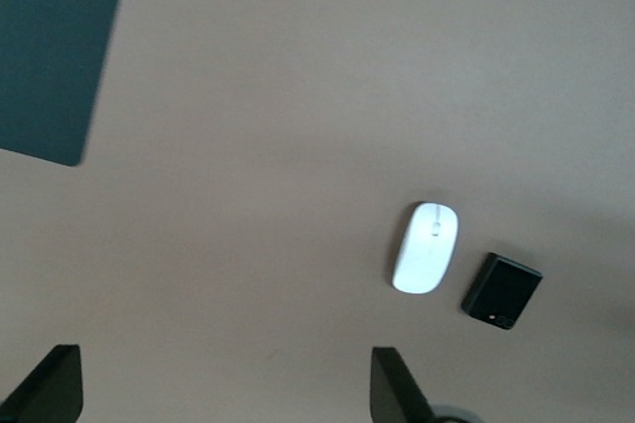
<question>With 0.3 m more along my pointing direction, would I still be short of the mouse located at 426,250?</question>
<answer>Yes</answer>
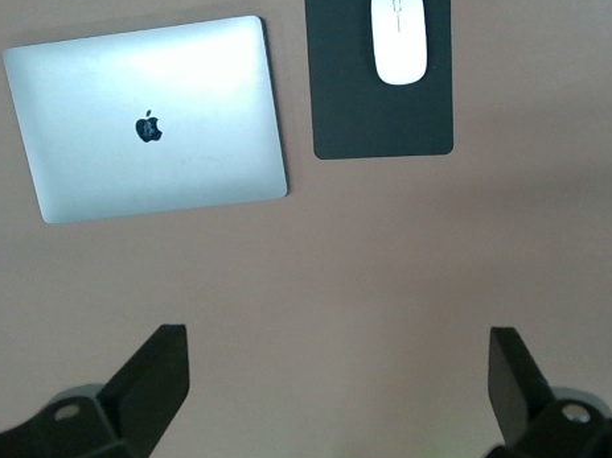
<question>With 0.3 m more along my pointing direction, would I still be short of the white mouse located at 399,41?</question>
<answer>Yes</answer>
